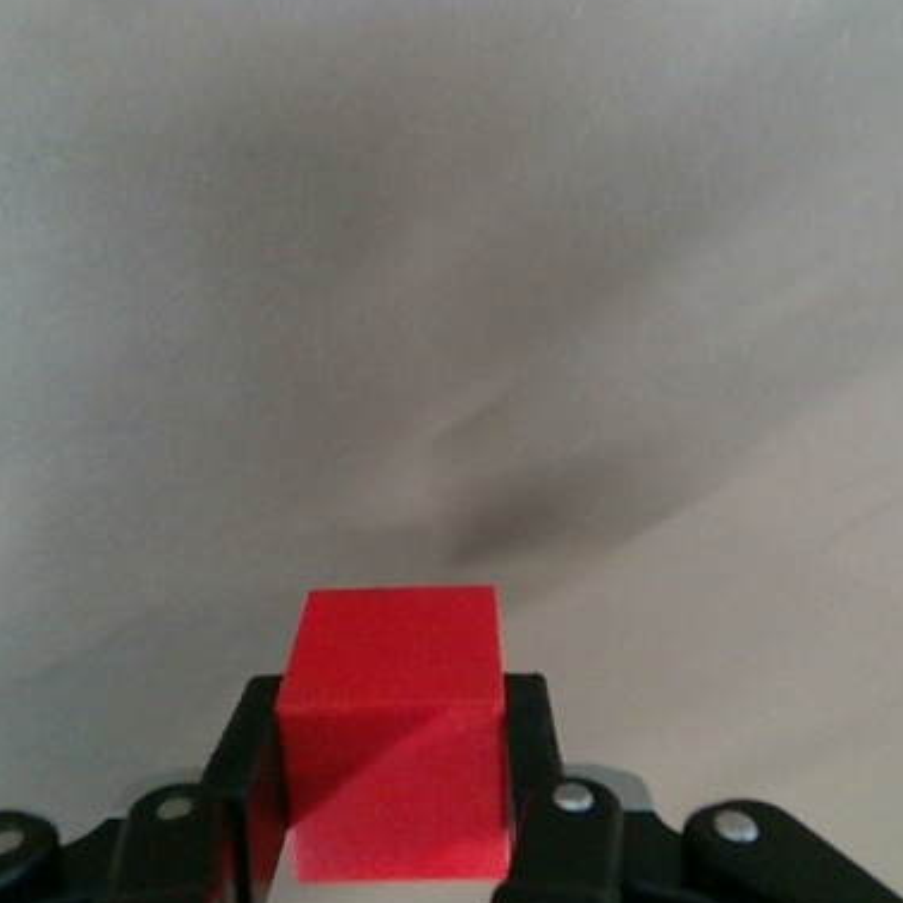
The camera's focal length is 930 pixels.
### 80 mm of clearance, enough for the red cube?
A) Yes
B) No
A

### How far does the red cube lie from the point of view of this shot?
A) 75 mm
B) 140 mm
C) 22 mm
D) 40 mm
B

